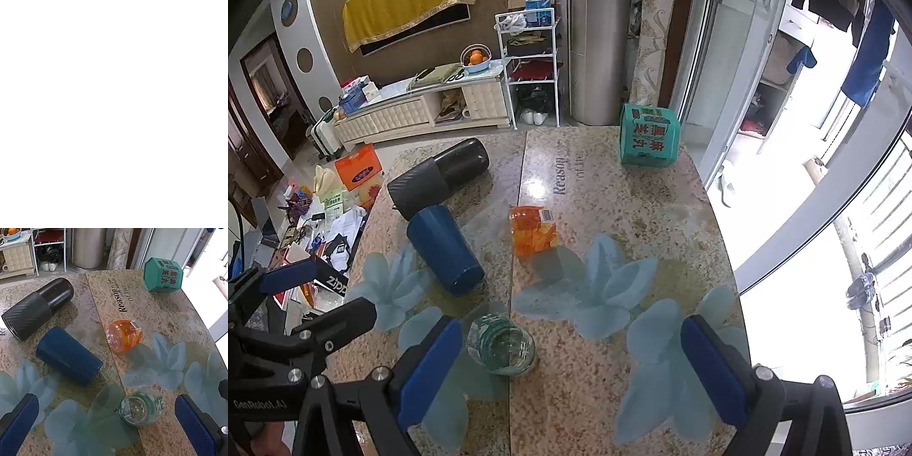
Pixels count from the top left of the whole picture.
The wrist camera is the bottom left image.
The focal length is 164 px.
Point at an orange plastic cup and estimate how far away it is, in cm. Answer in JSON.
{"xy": [124, 335], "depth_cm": 31.4}
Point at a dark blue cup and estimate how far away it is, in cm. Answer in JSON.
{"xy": [68, 356], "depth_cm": 27.8}
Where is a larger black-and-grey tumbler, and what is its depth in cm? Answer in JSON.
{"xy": [38, 312], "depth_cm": 31.4}
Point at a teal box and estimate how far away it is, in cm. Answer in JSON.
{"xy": [163, 277], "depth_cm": 41.1}
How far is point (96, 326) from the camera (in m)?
0.390
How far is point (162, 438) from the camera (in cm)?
28.9
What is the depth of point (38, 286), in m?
0.428
